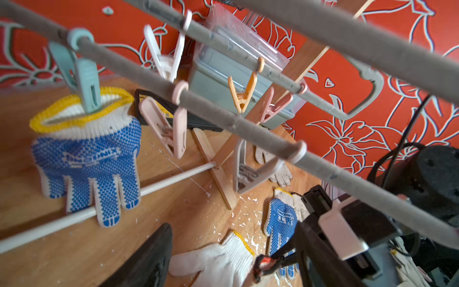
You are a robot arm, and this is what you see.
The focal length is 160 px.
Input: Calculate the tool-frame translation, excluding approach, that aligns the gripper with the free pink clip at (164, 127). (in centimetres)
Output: 5.9 cm left, 3.4 cm up
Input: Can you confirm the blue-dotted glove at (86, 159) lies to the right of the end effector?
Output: No
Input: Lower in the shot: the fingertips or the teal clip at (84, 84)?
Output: The fingertips
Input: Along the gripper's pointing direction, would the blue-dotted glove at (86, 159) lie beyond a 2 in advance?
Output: Yes
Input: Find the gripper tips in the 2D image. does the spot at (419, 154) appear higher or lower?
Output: Higher
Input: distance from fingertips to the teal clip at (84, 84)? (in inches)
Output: 6.0 in
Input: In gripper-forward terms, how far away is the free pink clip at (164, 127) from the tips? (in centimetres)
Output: 6.6 cm
